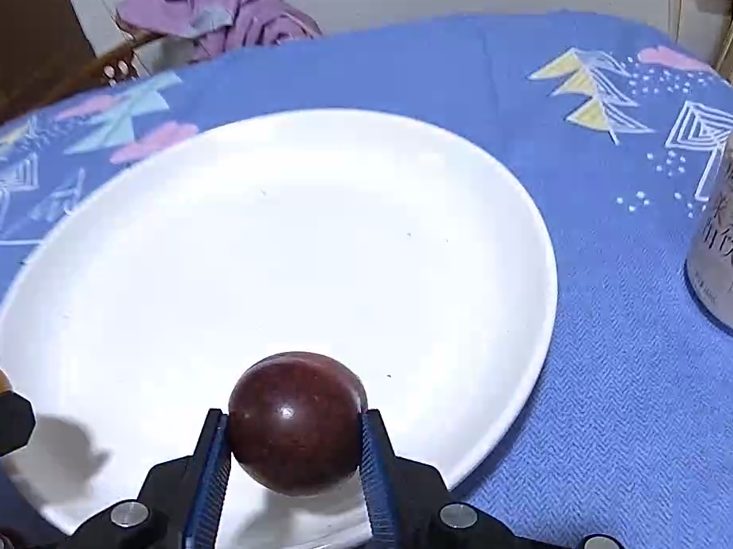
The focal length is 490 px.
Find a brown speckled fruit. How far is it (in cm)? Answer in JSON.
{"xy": [294, 409], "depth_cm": 11.2}
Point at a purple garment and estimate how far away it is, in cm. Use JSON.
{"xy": [224, 9], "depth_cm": 86.6}
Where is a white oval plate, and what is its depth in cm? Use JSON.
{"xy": [374, 241], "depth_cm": 23.4}
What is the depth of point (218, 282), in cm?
23.9
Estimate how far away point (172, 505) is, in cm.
8.0
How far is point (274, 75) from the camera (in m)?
0.402
